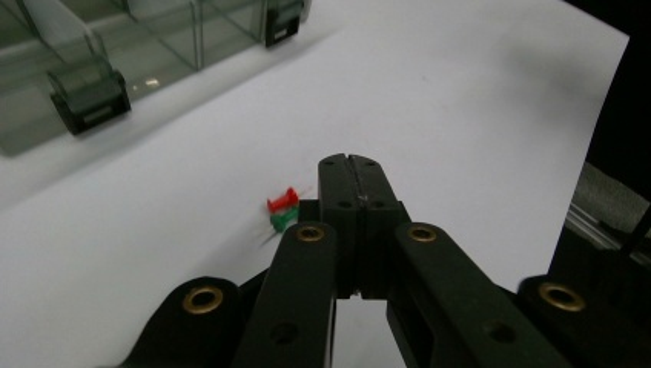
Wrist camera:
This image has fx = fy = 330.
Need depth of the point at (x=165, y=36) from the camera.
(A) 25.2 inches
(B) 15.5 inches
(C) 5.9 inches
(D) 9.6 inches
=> C
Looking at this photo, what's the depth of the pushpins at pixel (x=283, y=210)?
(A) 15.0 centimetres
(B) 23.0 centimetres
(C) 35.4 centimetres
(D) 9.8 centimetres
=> A
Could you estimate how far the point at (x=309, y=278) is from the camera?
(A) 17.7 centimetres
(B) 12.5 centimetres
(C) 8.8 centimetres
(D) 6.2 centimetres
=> D
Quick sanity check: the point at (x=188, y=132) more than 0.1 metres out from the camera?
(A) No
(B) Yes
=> B
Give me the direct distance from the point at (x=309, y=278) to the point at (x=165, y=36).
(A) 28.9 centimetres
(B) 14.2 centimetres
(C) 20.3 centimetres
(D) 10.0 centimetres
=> B
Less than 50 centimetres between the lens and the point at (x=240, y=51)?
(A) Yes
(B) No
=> A
